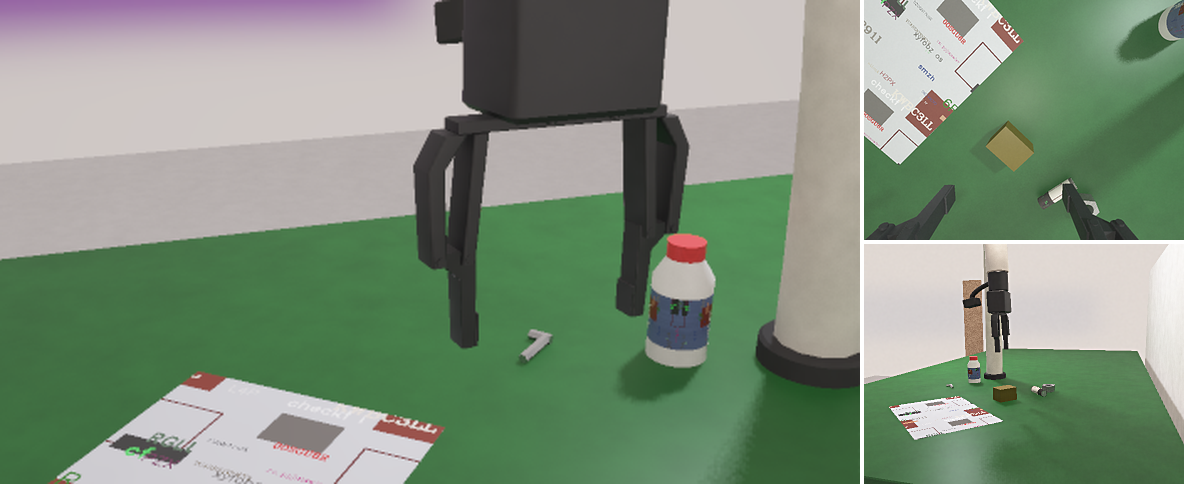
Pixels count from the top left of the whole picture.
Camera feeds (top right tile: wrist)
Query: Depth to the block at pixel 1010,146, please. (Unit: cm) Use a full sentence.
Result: The block at pixel 1010,146 appears at a camera distance of 25.4 cm.
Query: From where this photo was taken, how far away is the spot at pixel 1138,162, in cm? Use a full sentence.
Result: The spot at pixel 1138,162 lies at roughly 30.1 cm from the camera.
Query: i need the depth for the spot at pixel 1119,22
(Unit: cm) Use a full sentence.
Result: The distance between the lens and the spot at pixel 1119,22 is 25.3 cm.
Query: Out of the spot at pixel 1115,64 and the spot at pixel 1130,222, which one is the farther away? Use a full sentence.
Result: As for the spot at pixel 1115,64 and the spot at pixel 1130,222, the farther away is the spot at pixel 1130,222.
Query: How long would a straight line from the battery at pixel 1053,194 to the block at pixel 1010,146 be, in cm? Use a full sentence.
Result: The vector from the battery at pixel 1053,194 to the block at pixel 1010,146 has a length of 11.9 cm.
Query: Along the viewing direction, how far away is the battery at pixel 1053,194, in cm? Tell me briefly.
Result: The depth of the battery at pixel 1053,194 is 29.4 cm.
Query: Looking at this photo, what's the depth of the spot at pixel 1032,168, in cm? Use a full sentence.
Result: In this image, the depth of the spot at pixel 1032,168 is roughly 30.4 cm.
